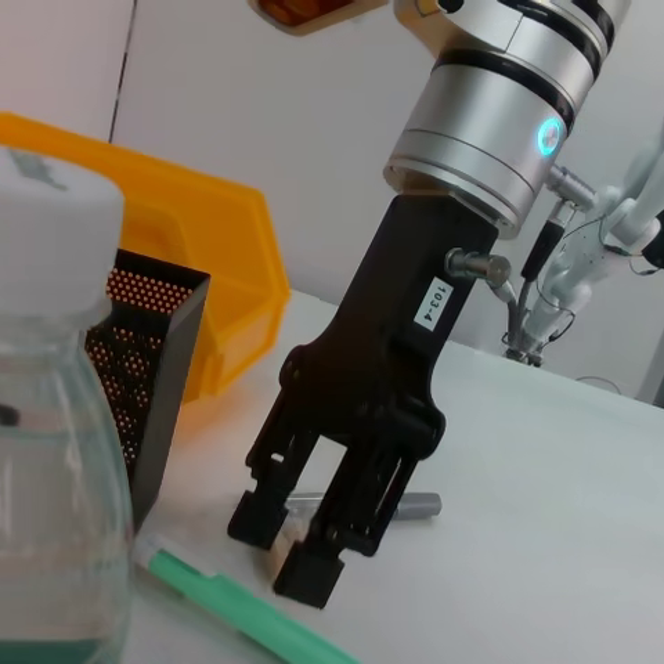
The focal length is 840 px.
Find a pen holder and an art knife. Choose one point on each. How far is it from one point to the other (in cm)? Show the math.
Pen holder: at (150, 360), depth ≈ 30.2 cm
Art knife: at (241, 607), depth ≈ 31.4 cm
Gap across the image ≈ 9.7 cm
Depth gap = 31.4 - 30.2 = 1.2 cm
Total distance = √(gap across the image² + depth gap²) = √(9.7² + 1.2²) = 9.8 cm
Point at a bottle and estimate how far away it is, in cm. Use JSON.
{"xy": [4, 414], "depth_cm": 11.9}
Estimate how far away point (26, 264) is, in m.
0.111
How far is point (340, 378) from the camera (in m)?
0.339
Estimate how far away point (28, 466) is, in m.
0.122
